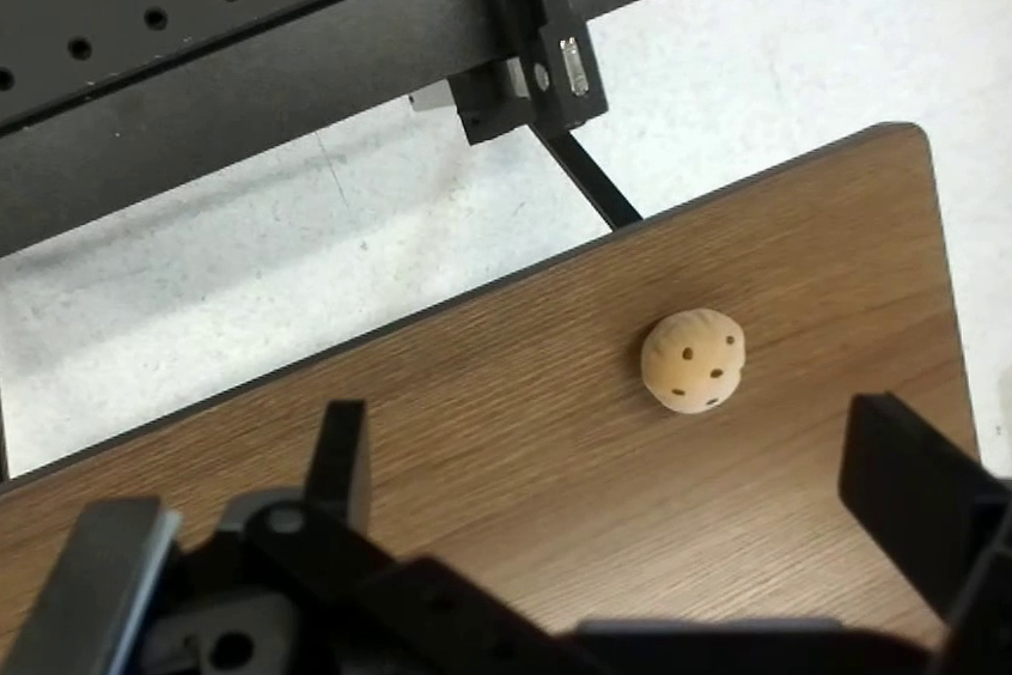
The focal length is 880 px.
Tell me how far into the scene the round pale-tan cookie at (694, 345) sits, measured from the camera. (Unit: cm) 41.0
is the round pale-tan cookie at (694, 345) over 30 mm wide yes
